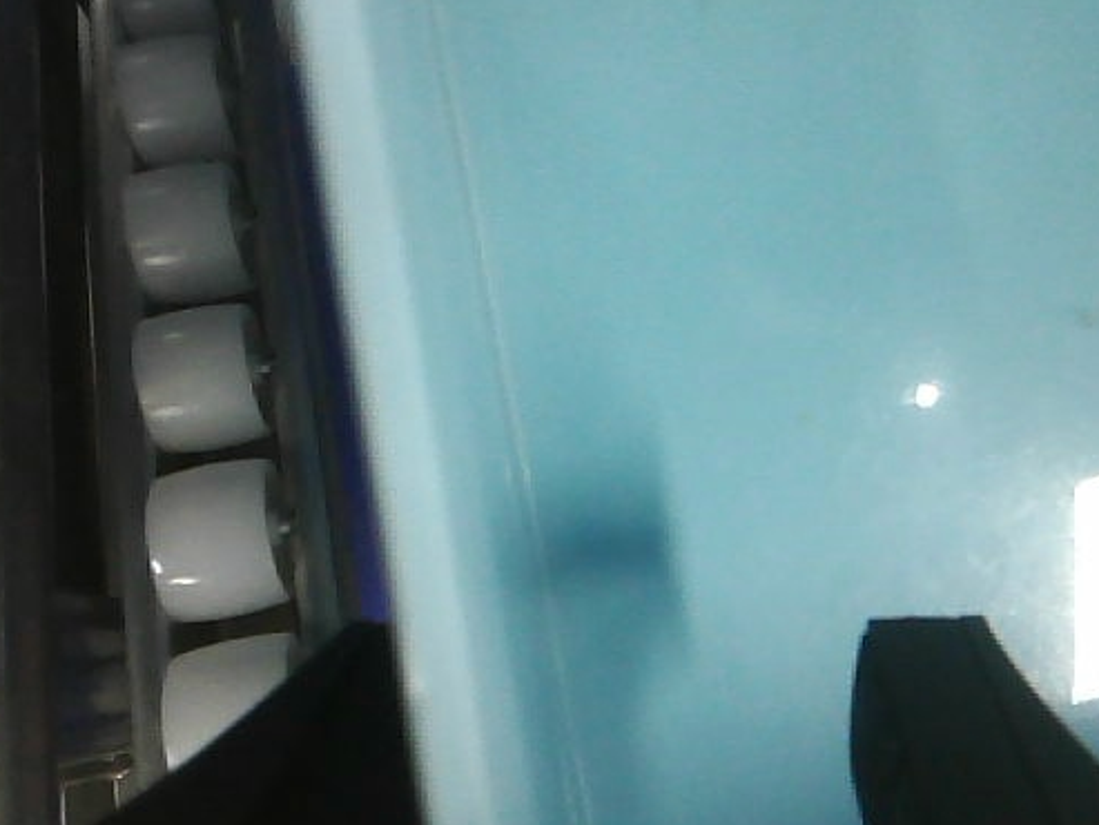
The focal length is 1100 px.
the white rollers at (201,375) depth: 248 mm
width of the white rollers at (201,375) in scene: 26 mm
